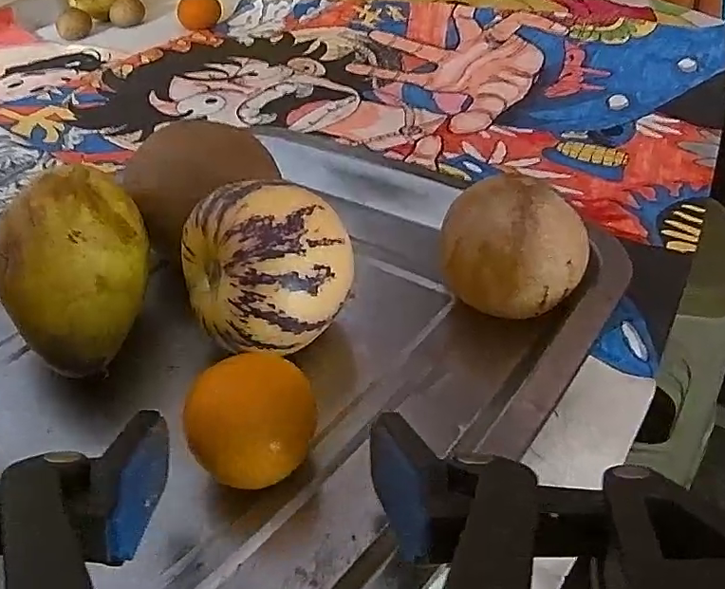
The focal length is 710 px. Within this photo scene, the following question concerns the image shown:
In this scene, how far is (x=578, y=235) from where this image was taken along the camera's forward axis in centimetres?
21.5

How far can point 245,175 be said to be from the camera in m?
0.234

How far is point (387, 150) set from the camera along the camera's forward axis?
32.9cm

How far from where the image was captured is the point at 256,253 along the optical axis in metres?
0.188

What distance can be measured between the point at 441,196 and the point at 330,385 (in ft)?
0.337

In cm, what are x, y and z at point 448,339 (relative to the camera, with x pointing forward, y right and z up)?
(22.0, 2.7, -1.4)

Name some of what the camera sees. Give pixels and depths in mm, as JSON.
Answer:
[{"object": "striped melon", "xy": [265, 264], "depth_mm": 188}, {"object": "tiny orange", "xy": [197, 9], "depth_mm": 490}, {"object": "yellow-green mango", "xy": [72, 264], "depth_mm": 191}, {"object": "brown kiwi-like fruit", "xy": [201, 169], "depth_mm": 231}, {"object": "round tan fruit", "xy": [513, 260], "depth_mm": 209}, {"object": "steel tray", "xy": [498, 355], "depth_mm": 214}]

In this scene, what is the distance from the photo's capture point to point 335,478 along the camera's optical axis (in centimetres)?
17.7

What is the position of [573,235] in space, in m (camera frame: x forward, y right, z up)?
(0.213, 0.066, 0.018)

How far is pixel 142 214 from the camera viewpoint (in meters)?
0.232

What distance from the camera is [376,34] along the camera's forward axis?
446 mm

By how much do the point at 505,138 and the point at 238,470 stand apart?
236mm

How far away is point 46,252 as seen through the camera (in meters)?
0.190

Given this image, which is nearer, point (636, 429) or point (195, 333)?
point (636, 429)

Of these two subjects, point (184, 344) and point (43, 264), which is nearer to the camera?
point (43, 264)

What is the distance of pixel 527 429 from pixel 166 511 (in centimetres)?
9.2

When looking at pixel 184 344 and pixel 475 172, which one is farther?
pixel 475 172

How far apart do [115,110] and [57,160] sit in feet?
0.223
